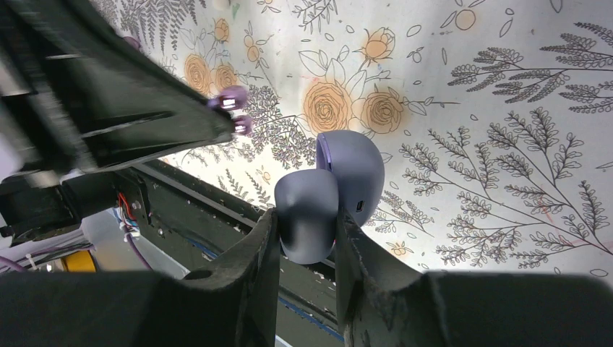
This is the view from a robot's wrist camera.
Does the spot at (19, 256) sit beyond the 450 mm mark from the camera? yes
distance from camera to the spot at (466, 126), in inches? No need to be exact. 7
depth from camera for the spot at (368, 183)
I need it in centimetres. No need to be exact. 13
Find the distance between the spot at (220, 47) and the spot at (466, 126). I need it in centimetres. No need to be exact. 20
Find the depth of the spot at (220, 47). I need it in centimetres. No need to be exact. 26
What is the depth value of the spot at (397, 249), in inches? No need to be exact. 9
